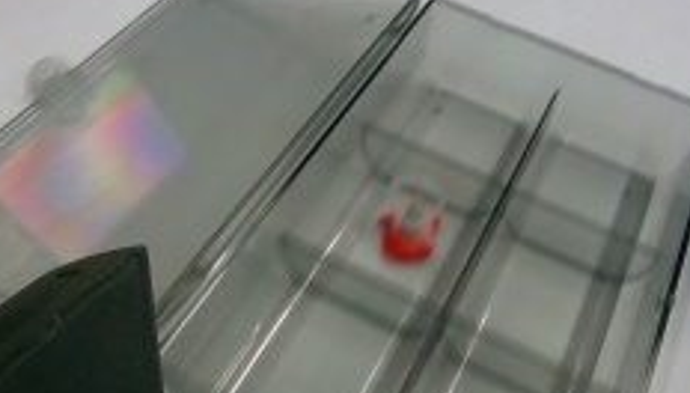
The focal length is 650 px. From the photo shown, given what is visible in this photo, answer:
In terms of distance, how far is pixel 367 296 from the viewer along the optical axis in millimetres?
228

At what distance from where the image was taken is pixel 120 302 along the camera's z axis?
81 millimetres

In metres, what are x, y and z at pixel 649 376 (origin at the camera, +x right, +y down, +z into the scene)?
(0.086, 0.050, 0.170)

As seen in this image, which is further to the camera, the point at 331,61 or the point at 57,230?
the point at 331,61

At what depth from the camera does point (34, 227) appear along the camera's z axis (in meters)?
0.24

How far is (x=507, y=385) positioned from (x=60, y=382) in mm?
170

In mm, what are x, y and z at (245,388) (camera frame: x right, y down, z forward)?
(-31, 62, 207)

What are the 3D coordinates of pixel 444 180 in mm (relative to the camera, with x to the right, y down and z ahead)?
(38, -6, 244)

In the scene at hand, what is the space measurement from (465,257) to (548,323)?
0.04 meters

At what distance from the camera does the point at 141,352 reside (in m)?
0.09

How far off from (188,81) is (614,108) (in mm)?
180

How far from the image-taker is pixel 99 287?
7.9 cm

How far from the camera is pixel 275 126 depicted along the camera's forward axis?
0.913 ft

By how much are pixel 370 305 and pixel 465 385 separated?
0.04m

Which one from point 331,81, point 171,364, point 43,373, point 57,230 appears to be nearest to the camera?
point 43,373

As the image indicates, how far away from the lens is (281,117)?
0.924ft

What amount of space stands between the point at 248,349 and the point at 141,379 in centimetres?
13.2

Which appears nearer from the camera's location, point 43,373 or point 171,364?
point 43,373

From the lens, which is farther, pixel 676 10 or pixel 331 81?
pixel 676 10

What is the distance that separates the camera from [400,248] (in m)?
0.24

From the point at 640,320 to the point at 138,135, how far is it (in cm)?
20.5

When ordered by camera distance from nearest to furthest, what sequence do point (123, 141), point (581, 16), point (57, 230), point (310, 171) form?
point (310, 171) → point (57, 230) → point (123, 141) → point (581, 16)

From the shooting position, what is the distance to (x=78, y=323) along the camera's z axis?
0.07 meters
